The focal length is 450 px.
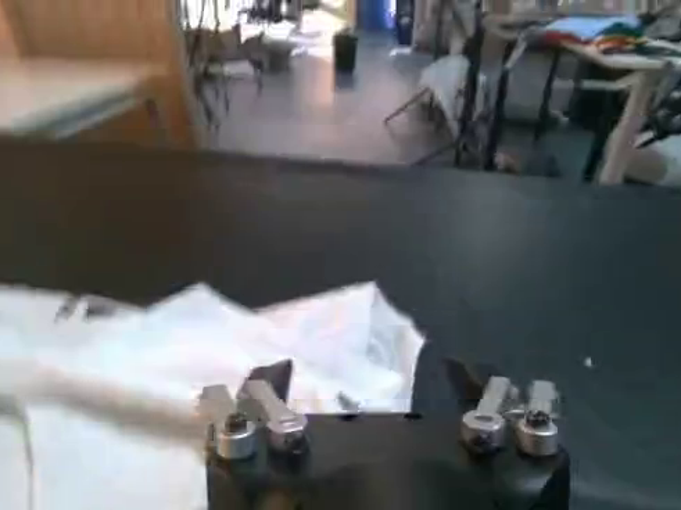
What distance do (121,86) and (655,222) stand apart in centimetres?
108.0

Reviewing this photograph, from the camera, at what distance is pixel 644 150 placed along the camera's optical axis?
7.823 feet

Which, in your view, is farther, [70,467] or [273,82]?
[273,82]

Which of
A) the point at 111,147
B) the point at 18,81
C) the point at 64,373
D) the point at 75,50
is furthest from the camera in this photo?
the point at 75,50

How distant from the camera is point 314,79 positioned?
15.302ft

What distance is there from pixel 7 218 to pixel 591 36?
1732 mm

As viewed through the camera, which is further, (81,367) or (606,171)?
(606,171)

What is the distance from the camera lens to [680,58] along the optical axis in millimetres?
1306

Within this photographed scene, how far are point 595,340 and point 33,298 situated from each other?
0.454 metres

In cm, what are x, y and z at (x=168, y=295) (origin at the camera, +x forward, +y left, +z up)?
(38.8, 14.7, -3.5)

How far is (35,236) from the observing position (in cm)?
47.4

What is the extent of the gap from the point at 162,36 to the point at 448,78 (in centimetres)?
226.3

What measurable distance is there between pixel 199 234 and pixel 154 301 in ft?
0.363

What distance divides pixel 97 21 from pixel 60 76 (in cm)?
39.4

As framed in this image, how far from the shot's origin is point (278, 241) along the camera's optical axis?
45.9 cm

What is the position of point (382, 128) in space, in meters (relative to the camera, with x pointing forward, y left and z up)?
(3.366, -0.311, 0.941)

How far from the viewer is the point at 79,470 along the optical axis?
246 millimetres

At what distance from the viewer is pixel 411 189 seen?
0.560 meters

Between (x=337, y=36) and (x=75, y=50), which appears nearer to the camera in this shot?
(x=75, y=50)

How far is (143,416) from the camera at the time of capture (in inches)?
10.49

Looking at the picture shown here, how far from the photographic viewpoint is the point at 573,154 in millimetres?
2890

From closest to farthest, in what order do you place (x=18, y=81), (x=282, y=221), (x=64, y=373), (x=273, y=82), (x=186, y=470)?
(x=186, y=470) < (x=64, y=373) < (x=282, y=221) < (x=18, y=81) < (x=273, y=82)

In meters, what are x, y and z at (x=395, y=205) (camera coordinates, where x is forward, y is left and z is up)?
(0.525, -0.065, 0.057)
